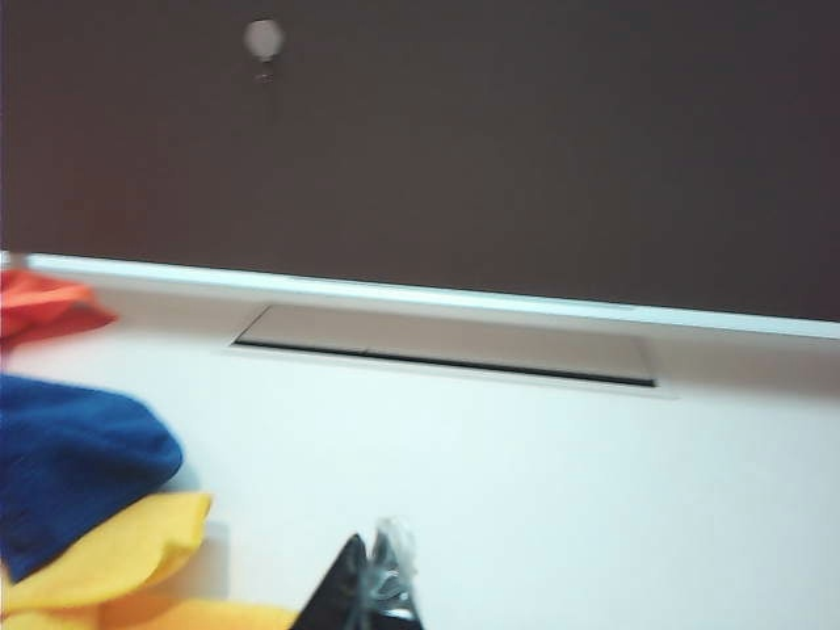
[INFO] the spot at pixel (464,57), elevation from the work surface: 24.6 centimeters
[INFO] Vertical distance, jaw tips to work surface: 17.9 centimeters
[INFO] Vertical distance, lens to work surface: 25.2 centimeters
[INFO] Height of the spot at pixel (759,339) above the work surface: 0.0 centimeters
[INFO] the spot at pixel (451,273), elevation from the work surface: 3.9 centimeters
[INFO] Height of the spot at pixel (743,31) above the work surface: 27.6 centimeters
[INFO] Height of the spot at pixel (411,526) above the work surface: 0.0 centimeters
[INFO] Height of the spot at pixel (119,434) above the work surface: 3.8 centimeters
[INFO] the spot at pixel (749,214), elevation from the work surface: 12.2 centimeters
